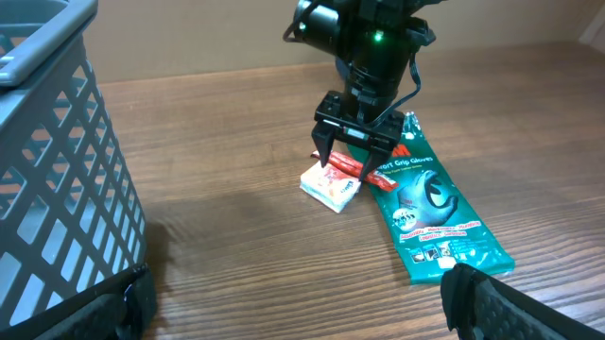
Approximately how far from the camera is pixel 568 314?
0.343 meters

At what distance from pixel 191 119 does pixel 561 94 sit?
792 millimetres

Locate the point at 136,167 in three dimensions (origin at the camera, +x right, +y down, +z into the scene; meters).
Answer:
(-0.268, -0.006, 0.489)

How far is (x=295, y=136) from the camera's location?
0.551 m

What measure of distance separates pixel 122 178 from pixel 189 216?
13.7cm

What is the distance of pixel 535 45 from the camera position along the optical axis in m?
0.847

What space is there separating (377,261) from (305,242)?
3.67 inches

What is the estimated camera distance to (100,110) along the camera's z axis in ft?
0.875

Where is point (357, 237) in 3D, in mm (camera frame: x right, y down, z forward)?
(71, 88, 405)

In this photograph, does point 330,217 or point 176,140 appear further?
point 176,140

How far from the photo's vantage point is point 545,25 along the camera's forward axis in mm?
835

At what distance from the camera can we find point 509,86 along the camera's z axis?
693 millimetres

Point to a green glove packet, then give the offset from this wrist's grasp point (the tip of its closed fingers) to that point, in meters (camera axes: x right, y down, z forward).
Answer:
(430, 208), offset (0.176, 0.018, 0.326)

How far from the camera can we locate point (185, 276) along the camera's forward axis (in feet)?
1.189

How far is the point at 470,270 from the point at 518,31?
3.294ft

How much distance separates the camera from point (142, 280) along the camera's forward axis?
0.089 meters

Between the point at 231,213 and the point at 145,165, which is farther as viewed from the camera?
the point at 145,165

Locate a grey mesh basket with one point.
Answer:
(47, 142)

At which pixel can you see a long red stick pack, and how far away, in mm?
(346,164), 473 mm

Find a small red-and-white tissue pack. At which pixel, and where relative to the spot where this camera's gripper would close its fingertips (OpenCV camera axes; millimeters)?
(330,185), offset (38, -13, 340)

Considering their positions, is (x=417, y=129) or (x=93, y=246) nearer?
(x=93, y=246)
